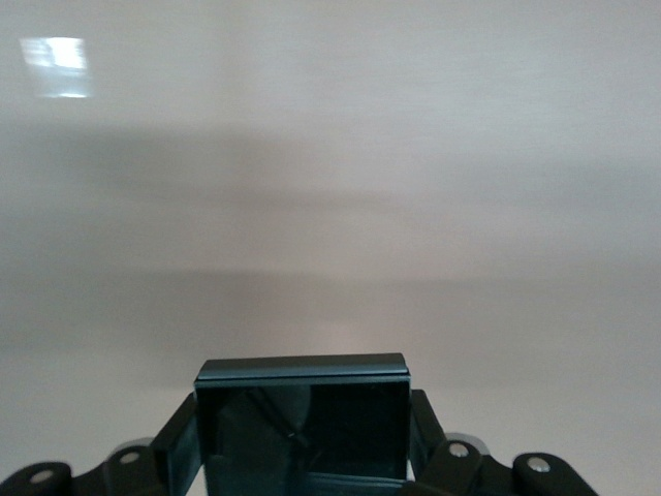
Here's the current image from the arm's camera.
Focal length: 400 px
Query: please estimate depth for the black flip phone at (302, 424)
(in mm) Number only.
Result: 135
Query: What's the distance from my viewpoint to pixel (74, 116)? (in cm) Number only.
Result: 23.0
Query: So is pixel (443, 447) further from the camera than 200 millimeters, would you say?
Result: nope
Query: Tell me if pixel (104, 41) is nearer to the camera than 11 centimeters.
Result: nope
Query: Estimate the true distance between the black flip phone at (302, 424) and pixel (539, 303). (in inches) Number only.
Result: 9.0
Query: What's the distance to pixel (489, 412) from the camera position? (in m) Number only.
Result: 0.322
